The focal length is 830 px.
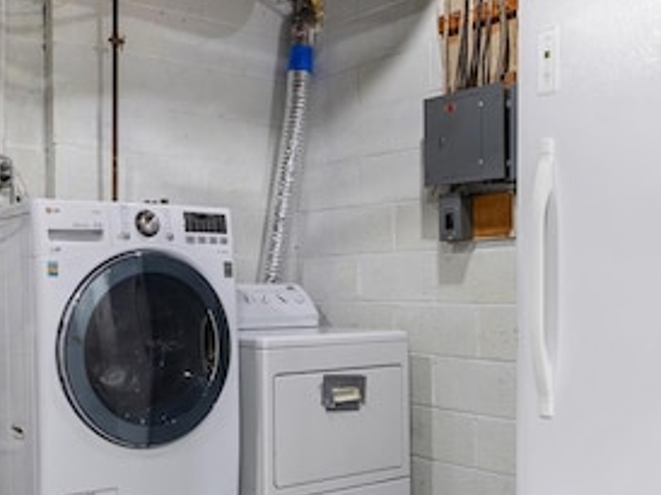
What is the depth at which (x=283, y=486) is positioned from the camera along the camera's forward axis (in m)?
2.73

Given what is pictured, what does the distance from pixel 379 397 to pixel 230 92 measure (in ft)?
5.00

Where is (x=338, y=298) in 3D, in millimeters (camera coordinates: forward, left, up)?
(3627, -28, -226)

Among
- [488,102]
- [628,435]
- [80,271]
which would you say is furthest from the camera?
[488,102]

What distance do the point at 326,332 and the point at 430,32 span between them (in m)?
1.23

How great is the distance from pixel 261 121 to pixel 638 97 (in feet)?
7.16

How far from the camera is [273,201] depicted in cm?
361

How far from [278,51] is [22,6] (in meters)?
1.21

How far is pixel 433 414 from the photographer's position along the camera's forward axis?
3230 millimetres

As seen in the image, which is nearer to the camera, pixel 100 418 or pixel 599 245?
pixel 599 245

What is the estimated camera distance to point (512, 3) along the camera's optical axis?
3066mm

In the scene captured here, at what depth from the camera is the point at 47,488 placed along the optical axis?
2.19m

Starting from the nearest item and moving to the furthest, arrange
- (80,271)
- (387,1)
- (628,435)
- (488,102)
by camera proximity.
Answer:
(628,435), (80,271), (488,102), (387,1)

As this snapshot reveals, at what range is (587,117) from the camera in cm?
190

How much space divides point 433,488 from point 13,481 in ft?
5.32

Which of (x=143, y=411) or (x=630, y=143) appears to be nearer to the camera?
(x=630, y=143)

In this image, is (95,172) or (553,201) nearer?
(553,201)

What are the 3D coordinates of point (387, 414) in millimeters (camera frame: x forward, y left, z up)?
(3038, -200, -614)

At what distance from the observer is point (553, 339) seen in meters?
1.92

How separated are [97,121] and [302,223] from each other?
106 centimetres

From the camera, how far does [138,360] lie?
8.03ft

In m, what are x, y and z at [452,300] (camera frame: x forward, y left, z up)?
(3.19, -0.45, -0.21)

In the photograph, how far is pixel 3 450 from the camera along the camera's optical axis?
7.88 ft
